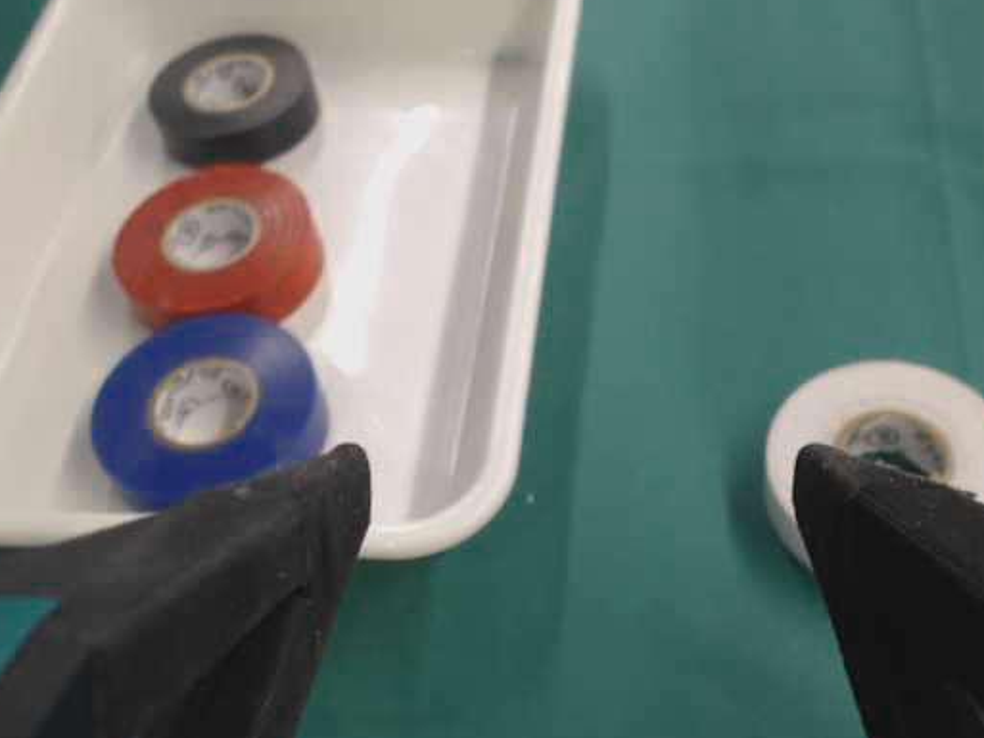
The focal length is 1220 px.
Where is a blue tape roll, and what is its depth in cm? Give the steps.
Position in the image: (213, 401)
Opposite edges: (92, 442), (312, 367)
Span in the image = √((312 - 92)² + (442 - 367)²) = 232 px
Real span ≈ 7.3 cm
Distance from the camera = focal length · real span / span in the image = 1220 · 7.3 / 232 = 38.4 cm
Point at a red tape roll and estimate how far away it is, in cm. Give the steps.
Position in the image: (219, 242)
Opposite edges: (116, 250), (319, 238)
Span in the image = √((319 - 116)² + (250 - 238)²) = 203 px
Real span ≈ 7.4 cm
Distance from the camera = focal length · real span / span in the image = 1220 · 7.4 / 203 = 44.5 cm
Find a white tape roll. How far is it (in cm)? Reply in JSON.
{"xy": [904, 415], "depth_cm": 37.9}
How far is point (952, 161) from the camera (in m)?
0.47
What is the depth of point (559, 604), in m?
0.37
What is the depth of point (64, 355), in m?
0.44
